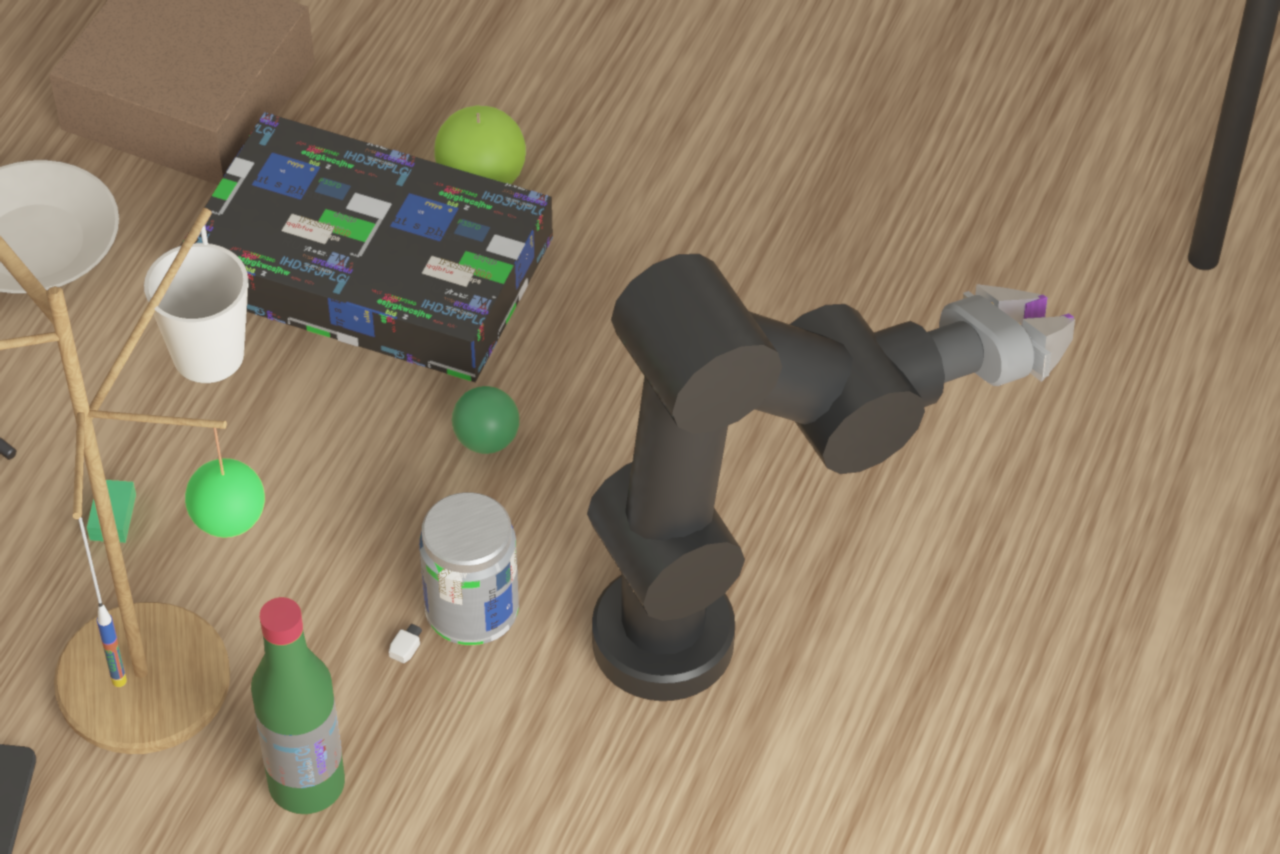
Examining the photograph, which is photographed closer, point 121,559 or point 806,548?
point 121,559

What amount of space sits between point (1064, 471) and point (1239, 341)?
21.6 cm

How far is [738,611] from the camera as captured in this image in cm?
245.2

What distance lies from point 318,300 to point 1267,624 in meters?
0.836

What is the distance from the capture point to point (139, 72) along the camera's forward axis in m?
2.712

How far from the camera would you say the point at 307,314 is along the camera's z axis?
2608 mm

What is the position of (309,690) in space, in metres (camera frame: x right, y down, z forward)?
(-0.242, 0.193, 2.219)

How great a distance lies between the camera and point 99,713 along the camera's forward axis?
7.787 feet

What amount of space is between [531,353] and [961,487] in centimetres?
38.8

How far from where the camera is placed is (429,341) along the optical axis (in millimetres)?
2571

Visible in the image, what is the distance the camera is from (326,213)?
2.635 metres

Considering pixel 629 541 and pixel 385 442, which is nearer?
pixel 629 541

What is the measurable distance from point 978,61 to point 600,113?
14.11 inches

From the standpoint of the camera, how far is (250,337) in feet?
8.604

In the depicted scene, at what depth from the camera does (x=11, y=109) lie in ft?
9.136

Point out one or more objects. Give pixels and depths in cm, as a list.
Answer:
- plug (405,643): 241.8 cm

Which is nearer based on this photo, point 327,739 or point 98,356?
point 327,739

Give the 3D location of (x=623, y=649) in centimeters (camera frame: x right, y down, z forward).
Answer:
(-1.3, 17.5, 238.7)
